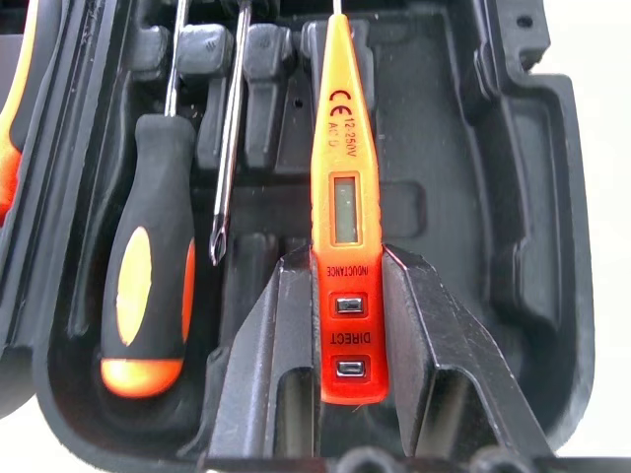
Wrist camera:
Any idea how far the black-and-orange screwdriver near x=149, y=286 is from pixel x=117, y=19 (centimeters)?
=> 9.3 cm
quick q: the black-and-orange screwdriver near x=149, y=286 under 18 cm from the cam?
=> Yes
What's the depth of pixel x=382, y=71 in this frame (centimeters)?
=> 13.8 cm
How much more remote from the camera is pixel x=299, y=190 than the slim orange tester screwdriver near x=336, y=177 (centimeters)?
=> 3.1 cm
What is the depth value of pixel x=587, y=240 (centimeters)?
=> 9.4 cm
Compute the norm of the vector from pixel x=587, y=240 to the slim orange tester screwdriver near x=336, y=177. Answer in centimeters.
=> 6.3 cm
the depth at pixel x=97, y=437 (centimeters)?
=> 9.4 cm
